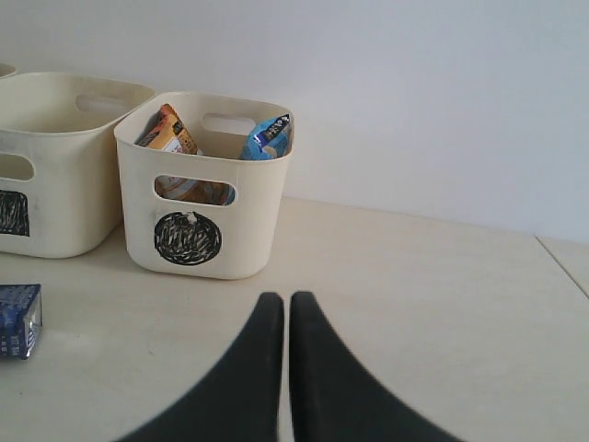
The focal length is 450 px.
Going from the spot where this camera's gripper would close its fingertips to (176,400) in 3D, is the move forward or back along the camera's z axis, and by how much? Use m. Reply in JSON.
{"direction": "forward", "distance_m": 0.222}

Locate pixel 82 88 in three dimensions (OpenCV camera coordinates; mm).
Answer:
(-294, -158, 640)

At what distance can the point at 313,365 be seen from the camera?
8.1cm

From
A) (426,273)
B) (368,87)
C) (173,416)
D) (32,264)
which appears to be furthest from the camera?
(368,87)

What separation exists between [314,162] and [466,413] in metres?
0.401

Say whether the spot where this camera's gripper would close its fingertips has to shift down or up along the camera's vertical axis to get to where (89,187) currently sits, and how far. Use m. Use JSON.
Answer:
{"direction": "up", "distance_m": 0.047}

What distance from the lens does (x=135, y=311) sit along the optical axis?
1.398 feet

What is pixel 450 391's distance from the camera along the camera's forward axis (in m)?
0.387

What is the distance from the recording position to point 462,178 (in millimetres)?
670

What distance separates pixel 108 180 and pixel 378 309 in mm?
318

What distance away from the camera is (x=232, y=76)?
0.632m

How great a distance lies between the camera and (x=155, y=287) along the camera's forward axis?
46.2 cm

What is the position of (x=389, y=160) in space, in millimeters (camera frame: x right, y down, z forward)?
(143, -61, 667)

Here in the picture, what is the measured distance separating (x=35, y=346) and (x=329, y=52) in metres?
0.470

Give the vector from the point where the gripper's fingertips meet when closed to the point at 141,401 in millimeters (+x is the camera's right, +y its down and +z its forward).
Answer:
(-112, 116, 219)

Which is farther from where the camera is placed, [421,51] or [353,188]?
[353,188]

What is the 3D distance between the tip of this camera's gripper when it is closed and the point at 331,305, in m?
0.364

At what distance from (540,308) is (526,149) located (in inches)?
9.27

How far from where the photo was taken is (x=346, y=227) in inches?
25.16

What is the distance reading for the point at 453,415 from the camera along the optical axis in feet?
1.198

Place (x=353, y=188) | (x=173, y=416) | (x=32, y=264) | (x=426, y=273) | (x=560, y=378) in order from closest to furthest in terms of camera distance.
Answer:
(x=173, y=416), (x=560, y=378), (x=32, y=264), (x=426, y=273), (x=353, y=188)

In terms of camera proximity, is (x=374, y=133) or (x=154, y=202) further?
(x=374, y=133)

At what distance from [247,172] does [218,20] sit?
0.284m

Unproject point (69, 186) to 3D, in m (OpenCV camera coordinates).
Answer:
(-0.218, -0.015, 0.446)

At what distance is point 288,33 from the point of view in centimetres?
60.0

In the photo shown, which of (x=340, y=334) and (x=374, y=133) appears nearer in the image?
(x=340, y=334)

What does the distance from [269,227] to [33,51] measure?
442 millimetres
